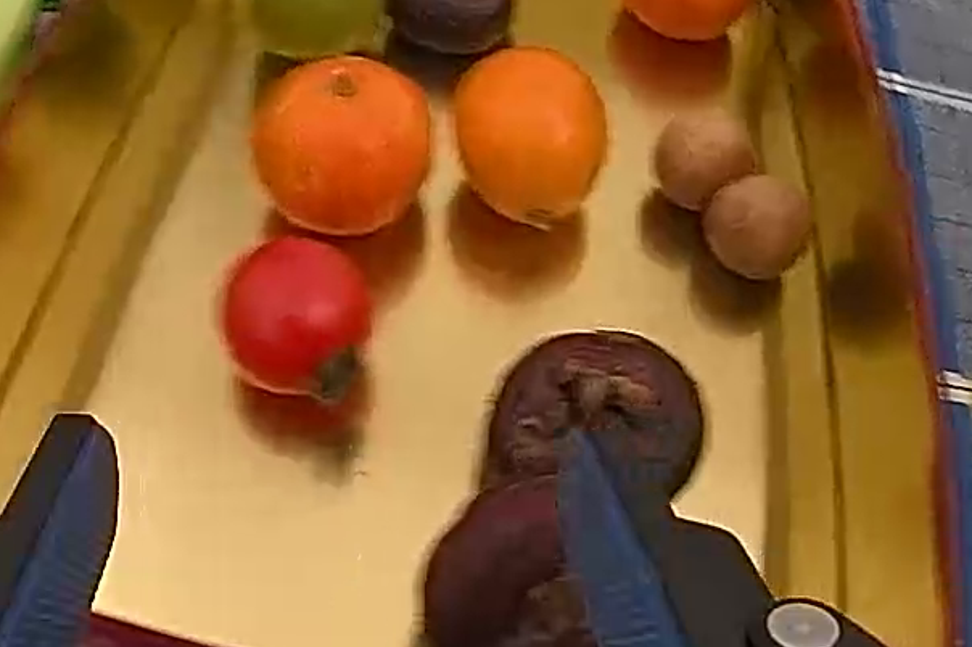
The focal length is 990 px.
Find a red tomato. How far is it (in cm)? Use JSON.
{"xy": [298, 313], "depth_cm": 18.4}
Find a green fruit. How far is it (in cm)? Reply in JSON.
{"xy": [316, 0], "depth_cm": 25.1}
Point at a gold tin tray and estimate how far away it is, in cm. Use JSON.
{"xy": [271, 531], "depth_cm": 18.3}
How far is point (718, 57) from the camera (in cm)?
27.3
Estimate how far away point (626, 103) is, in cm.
26.0
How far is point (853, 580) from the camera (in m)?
0.16
